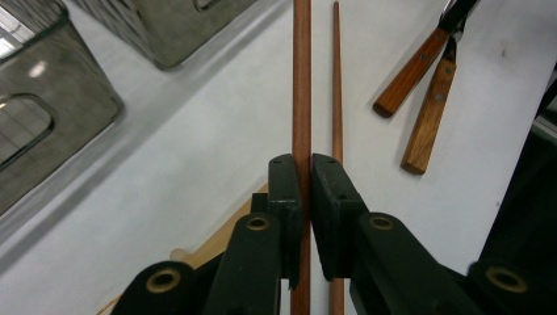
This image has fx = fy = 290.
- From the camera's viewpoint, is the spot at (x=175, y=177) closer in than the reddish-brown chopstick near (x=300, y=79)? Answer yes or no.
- no
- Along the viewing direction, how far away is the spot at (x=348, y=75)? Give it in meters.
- roughly 0.223 metres
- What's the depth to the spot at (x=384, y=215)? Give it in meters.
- roughly 0.072 metres
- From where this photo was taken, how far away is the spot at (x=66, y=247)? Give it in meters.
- roughly 0.153 metres
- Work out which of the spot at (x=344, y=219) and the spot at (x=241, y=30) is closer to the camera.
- the spot at (x=344, y=219)
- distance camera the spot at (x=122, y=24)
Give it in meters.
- roughly 0.181 metres
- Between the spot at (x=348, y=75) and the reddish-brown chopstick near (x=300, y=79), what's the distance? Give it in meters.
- roughly 0.148 metres
